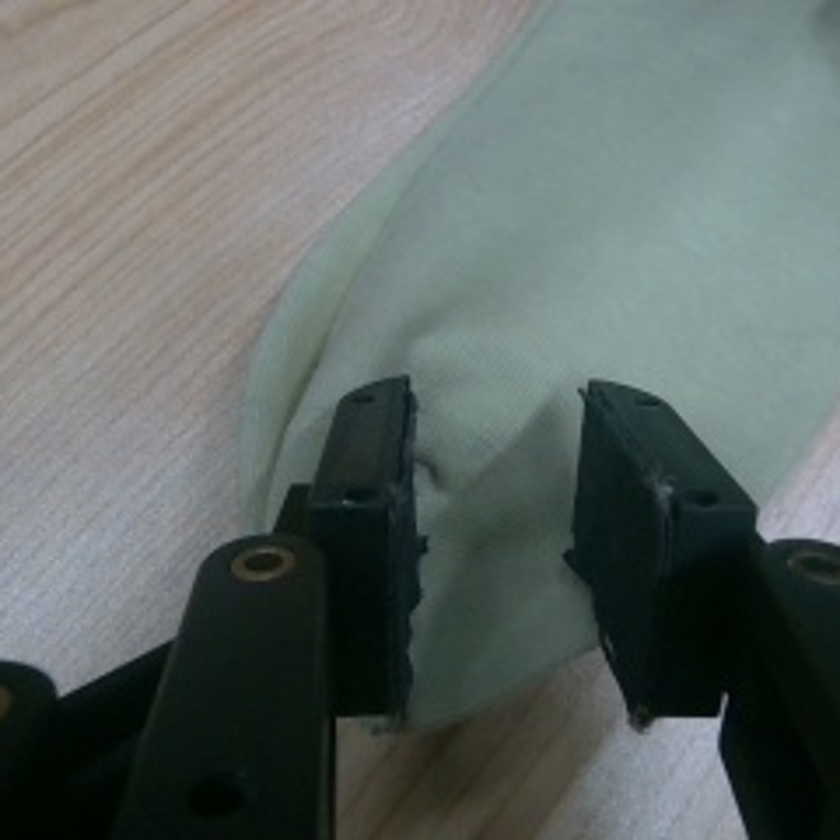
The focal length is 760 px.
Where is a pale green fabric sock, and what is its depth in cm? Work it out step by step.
Location: (652, 225)
Edges: (490, 79), (830, 407)
Span in pixels = √((830 - 490)² + (407 - 79)²) = 472 px
Real span ≈ 8.0 cm
Depth = focal length × real span / span in pixels = 760 × 8.0 / 472 = 12.9 cm
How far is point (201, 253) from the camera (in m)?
0.13
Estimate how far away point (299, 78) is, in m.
0.14
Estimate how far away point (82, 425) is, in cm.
11.8
